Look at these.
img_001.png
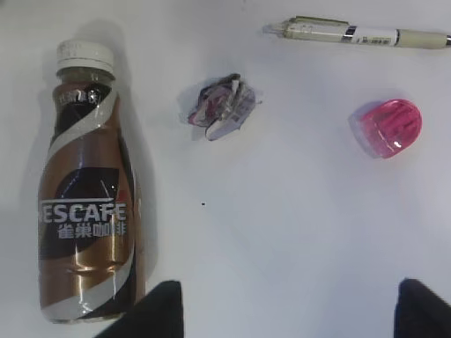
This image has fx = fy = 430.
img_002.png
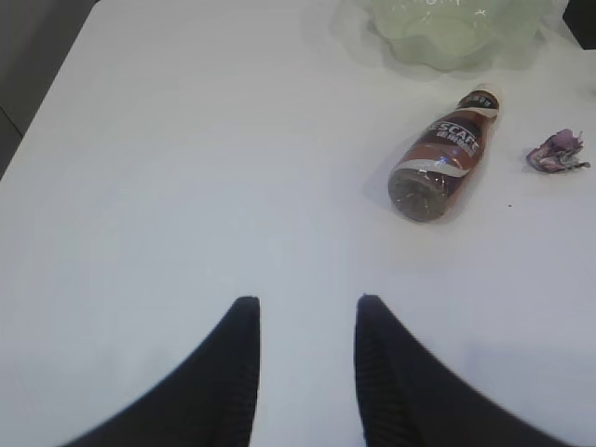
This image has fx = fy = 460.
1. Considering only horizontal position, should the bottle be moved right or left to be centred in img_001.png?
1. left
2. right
2
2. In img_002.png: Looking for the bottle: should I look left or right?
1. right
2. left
1
